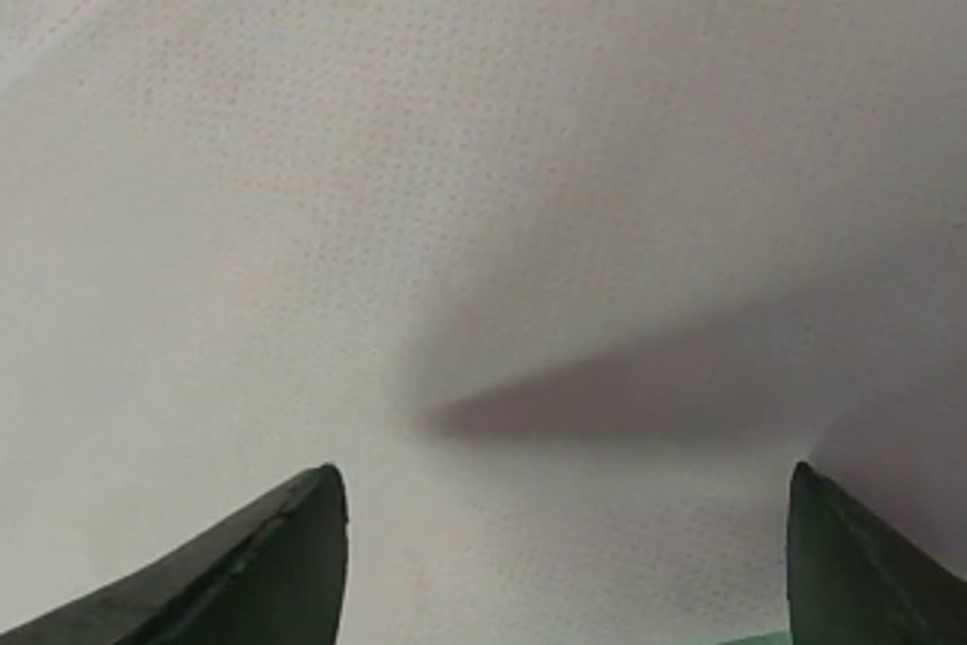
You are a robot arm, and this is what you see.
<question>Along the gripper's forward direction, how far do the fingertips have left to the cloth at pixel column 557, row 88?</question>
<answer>0.033 m</answer>
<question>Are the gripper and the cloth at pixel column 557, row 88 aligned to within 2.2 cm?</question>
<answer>no</answer>
